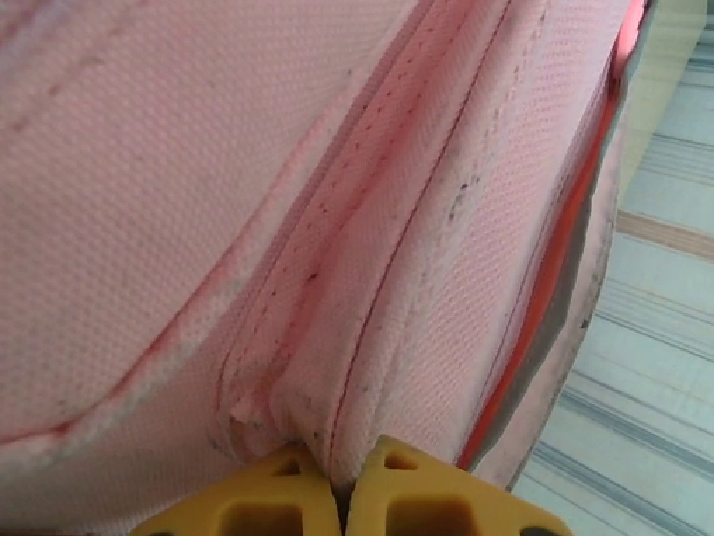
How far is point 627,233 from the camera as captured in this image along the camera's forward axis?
27.19 inches

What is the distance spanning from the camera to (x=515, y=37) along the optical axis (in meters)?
0.082

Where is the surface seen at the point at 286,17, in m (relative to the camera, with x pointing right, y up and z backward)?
(-0.009, 0.031, -0.068)

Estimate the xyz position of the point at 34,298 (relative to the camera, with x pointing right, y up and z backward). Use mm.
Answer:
(-35, -3, -58)

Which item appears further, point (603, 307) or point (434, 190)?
point (603, 307)

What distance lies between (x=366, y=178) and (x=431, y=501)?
4.7 cm

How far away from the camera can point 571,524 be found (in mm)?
637

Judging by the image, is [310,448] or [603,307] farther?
[603,307]

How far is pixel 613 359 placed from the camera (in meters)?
0.661

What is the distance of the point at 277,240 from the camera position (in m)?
0.084

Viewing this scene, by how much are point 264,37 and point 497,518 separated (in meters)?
0.064

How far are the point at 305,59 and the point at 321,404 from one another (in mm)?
47

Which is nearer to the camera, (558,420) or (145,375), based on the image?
(145,375)

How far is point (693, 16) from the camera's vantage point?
606 millimetres

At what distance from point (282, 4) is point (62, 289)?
0.139ft

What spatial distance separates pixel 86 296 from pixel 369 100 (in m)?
0.050

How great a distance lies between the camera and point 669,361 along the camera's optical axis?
63.2cm

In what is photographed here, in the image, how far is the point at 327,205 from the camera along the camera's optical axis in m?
0.086

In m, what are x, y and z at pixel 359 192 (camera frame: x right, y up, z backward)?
(0.000, 0.012, -0.085)

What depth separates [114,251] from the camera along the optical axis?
0.204 ft
